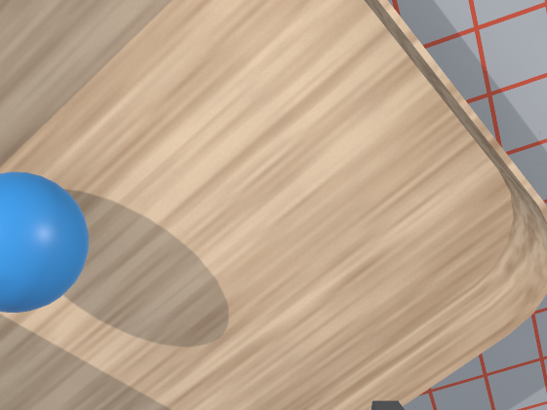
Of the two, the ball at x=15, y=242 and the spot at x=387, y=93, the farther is the spot at x=387, y=93.
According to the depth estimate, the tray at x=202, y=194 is 25.3 centimeters from the camera.
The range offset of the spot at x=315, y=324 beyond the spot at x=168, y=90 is 4.5 centimeters.
